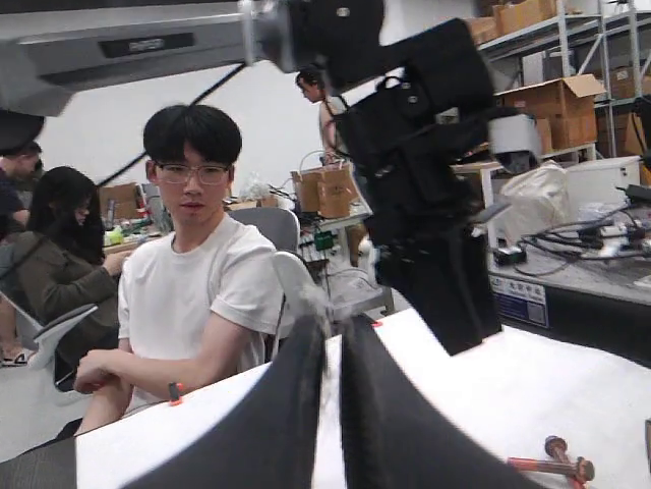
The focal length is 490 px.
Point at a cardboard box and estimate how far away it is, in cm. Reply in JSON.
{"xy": [564, 101], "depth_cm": 355.2}
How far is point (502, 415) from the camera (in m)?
0.535
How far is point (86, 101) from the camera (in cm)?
346.9
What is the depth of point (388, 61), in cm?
29.8
